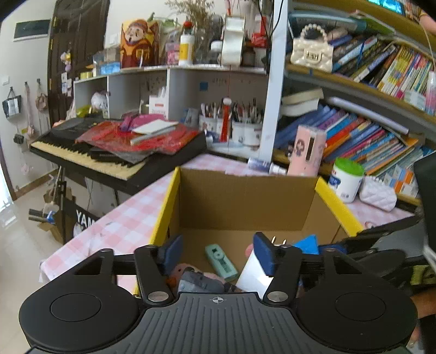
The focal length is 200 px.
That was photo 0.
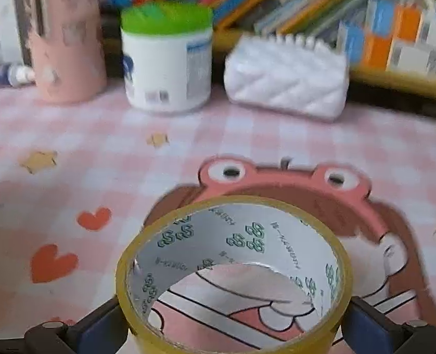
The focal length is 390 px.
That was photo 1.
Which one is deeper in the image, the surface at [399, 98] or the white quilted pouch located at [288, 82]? The surface at [399, 98].
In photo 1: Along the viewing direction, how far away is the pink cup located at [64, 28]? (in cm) Approx. 36.3 centimeters.
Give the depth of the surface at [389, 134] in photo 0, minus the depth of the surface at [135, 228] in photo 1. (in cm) 21.9 centimeters.
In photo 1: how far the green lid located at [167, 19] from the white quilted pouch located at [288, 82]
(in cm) Approx. 13.2 centimeters.
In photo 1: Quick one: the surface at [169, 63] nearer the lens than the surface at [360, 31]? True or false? True.
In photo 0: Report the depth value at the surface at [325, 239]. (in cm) Approx. 27.8 centimeters.
